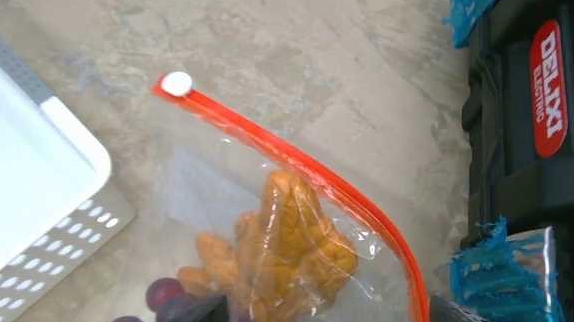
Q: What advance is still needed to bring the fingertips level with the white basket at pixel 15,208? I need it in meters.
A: 0.144 meters
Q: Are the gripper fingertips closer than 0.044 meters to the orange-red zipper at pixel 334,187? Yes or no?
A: no
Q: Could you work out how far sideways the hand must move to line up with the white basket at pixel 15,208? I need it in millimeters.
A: left 226 millimeters
